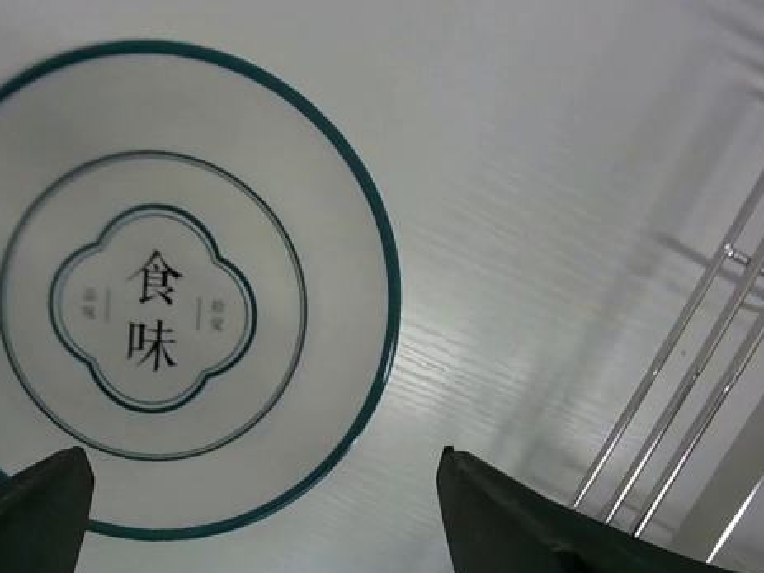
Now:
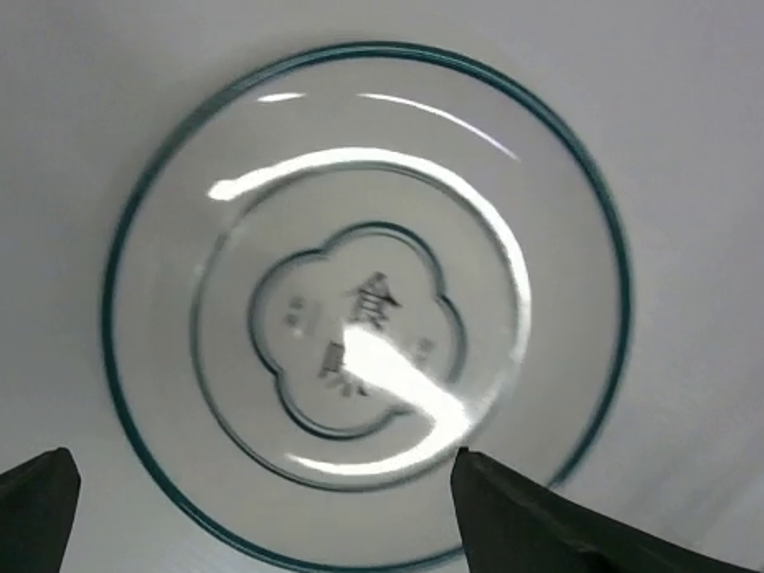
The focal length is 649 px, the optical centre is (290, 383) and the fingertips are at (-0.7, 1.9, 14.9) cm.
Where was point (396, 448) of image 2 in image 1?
[217, 408]
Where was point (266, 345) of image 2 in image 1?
[72, 339]
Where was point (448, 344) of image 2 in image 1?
[238, 301]
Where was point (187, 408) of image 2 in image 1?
[17, 410]
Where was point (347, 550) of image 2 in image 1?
[198, 511]
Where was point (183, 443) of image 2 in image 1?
[21, 443]
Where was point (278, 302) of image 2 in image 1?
[71, 298]
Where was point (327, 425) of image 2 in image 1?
[148, 400]
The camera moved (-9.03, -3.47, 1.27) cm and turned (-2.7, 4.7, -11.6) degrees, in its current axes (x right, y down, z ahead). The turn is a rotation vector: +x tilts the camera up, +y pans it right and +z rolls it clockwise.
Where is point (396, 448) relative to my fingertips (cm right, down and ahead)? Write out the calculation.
In image 1: (217, 408)
Lens distortion: small
With the camera's turn undone = (217, 408) rotated by (2.7, -4.7, 11.6) degrees = (162, 357)
Parallax in x = 162 - 396 = -234 px
Pixels from centre = 162 - 290 = -128 px
Depth = (focal length * move right - pixels from centre * move ahead) / parallax = (649 * (-9.03) - (-128) * 1.27) / (-234) = (-5860.47 - (-162.56)) / (-234) = -5697.91 / (-234) = 24.4 cm
Right of the camera = (x - centre x) * depth / focal length = (396 - 290) * 24.4 / 649 = 4.0 cm
Down from the camera = (y - centre y) * depth / focal length = (448 - 383) * 24.4 / 649 = 2.4 cm
From the fingertips = (right, down, depth) - fingertips = (4.0, 2.4, 24.4) - (-0.7, 1.9, 14.9) = (4.7, 0.5, 9.5) cm
Is that point where the fingertips would close? no
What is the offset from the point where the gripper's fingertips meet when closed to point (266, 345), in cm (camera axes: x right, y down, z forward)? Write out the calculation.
In image 1: (72, 339)
Lens distortion: small
With the camera's turn undone = (72, 339) rotated by (2.7, -4.7, 11.6) degrees = (27, 256)
Parallax in x = 27 - 266 = -239 px
Pixels from centre = 27 - 290 = -263 px
Depth = (focal length * move right - pixels from centre * move ahead) / parallax = (649 * (-9.03) - (-263) * 1.27) / (-239) = (-5860.47 - (-334.01)) / (-239) = -5526.46 / (-239) = 23.1 cm
Right of the camera = (x - centre x) * depth / focal length = (266 - 290) * 23.1 / 649 = -0.9 cm
Down from the camera = (y - centre y) * depth / focal length = (345 - 383) * 23.1 / 649 = -1.4 cm
From the fingertips = (right, down, depth) - fingertips = (-0.9, -1.4, 23.1) - (-0.7, 1.9, 14.9) = (-0.2, -3.3, 8.2) cm
Is that point where the fingertips would close? no
